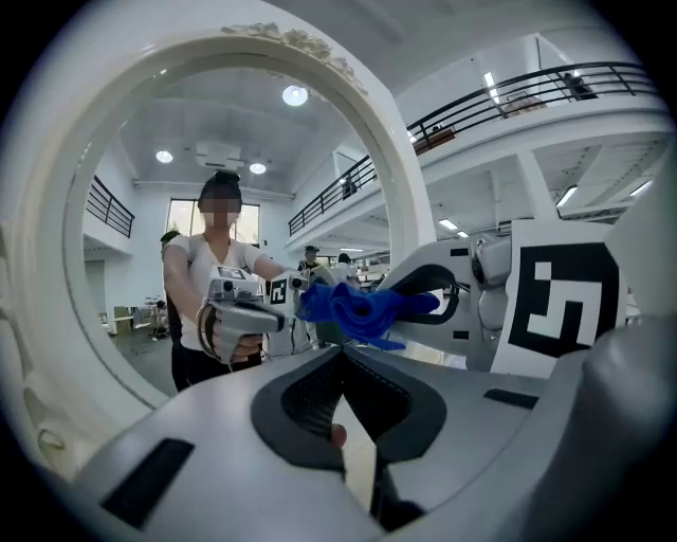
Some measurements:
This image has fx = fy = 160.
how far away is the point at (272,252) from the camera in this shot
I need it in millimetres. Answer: 6293 mm
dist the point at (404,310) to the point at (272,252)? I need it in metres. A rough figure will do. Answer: 6.81 m
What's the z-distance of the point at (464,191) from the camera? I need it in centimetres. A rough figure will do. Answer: 213 cm
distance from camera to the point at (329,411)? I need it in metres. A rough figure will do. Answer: 0.08 m
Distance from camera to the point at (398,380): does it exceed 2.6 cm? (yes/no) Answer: yes
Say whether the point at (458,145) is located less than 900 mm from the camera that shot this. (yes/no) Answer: no
